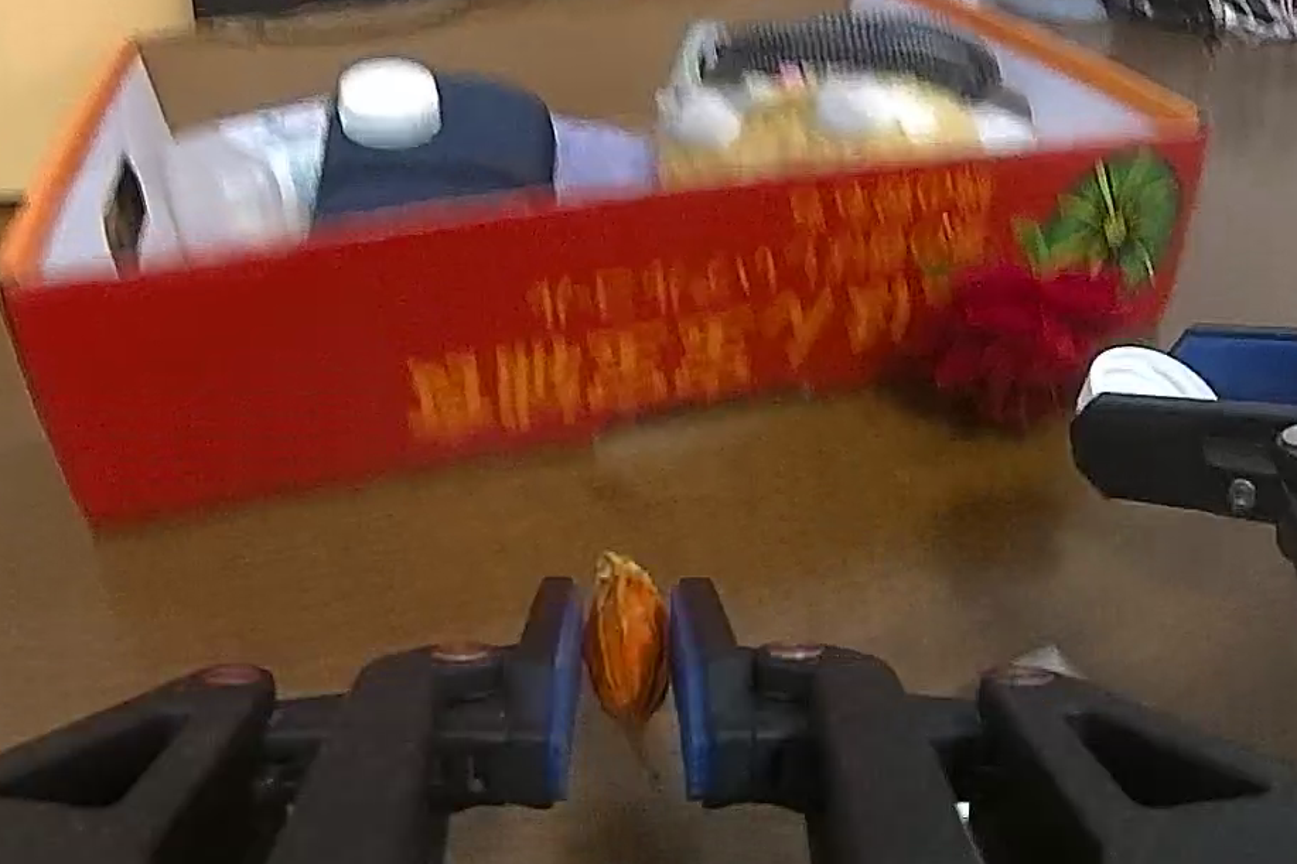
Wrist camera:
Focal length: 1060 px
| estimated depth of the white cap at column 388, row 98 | 29.8 cm |
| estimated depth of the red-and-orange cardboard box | 23.3 cm |
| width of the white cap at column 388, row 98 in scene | 3.0 cm |
